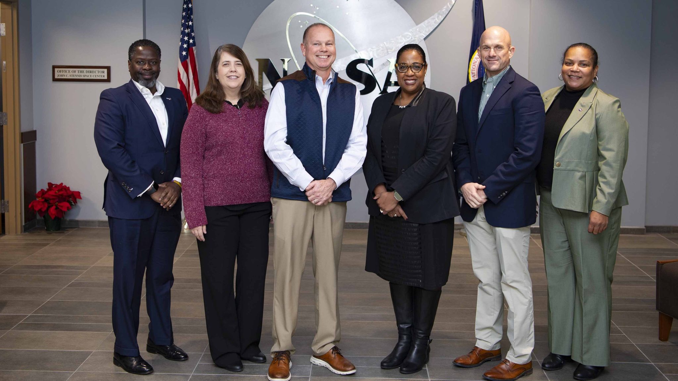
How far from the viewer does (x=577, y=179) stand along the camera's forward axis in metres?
3.15

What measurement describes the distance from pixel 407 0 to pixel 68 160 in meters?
3.82

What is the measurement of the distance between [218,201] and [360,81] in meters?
3.95

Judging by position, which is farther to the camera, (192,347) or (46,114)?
(46,114)

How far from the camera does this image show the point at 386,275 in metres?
3.39

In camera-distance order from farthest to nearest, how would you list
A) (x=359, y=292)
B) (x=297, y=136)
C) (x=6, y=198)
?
(x=6, y=198) → (x=359, y=292) → (x=297, y=136)

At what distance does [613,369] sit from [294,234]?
68.3 inches

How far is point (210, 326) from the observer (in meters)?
3.34

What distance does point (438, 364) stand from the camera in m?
3.47

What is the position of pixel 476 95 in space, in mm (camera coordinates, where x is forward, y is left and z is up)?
(3303, -668, 462)

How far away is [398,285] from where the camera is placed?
11.1ft

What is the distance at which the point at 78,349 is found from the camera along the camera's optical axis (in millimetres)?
3631

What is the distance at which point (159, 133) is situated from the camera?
327 cm

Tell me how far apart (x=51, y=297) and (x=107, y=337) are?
995 millimetres

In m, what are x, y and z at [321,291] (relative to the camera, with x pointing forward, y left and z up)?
(3.34, 0.09, -0.50)

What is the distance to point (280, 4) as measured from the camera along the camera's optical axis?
679 cm

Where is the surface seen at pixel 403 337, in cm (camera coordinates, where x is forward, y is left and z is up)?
(342, -33, -74)

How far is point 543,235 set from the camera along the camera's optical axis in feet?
11.2

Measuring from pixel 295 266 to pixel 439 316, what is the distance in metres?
1.34

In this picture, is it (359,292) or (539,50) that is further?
(539,50)

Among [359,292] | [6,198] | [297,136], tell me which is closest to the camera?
[297,136]

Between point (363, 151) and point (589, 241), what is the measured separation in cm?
115
